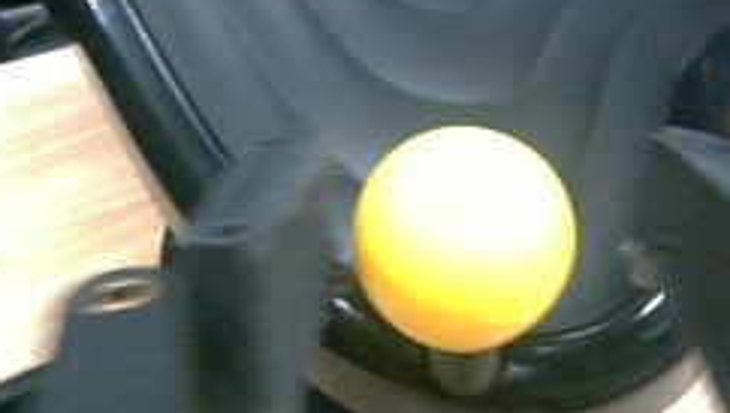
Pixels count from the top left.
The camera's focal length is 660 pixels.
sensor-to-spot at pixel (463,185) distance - 3.1 in.
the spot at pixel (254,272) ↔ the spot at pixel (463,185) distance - 1.1 in.
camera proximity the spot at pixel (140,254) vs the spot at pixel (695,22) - The spot at pixel (695,22).
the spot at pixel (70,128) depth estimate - 15.0 in.
